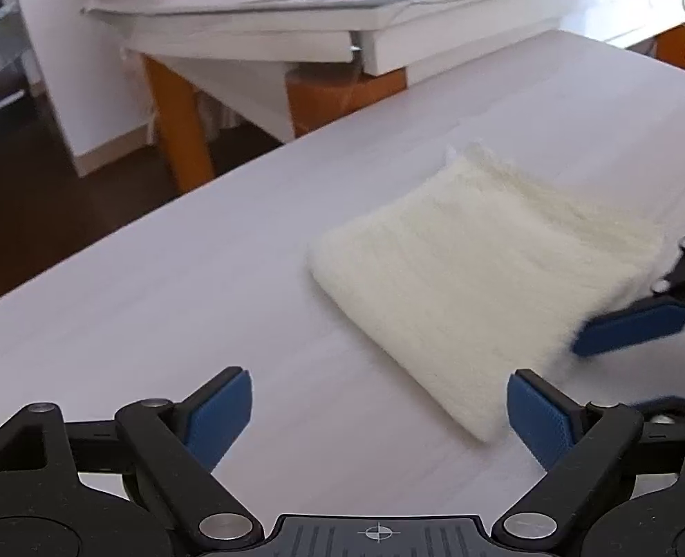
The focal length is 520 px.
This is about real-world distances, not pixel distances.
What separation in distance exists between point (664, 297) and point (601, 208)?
11.8 centimetres

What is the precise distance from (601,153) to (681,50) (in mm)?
828

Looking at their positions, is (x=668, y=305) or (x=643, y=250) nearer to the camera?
(x=668, y=305)

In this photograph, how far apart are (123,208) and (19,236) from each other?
0.421 meters

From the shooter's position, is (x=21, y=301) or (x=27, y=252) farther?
(x=27, y=252)

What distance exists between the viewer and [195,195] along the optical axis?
0.354 m

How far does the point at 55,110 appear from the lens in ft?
5.028

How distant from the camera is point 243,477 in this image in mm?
199

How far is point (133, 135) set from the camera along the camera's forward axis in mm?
1748

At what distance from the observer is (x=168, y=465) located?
0.079 metres

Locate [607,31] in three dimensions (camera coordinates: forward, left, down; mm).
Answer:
(586, -362, -339)

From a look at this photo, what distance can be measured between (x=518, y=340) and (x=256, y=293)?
0.450 ft

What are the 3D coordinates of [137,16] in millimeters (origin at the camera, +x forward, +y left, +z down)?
(454, 216, -265)

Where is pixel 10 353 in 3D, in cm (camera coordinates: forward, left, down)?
(26.1, 19.9, 4.7)

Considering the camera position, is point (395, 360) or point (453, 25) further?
point (453, 25)

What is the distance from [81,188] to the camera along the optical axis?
5.429ft

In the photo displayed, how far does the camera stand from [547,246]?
26.9cm

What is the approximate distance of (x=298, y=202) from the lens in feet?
1.080

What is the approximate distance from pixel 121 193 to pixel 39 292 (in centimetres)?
142.8

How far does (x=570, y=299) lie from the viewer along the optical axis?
23.8 cm

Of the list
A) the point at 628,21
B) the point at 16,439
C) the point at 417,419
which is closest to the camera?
the point at 16,439

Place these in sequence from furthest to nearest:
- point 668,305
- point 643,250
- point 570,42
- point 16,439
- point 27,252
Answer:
point 27,252, point 570,42, point 643,250, point 668,305, point 16,439

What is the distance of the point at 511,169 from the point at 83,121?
67.95 inches
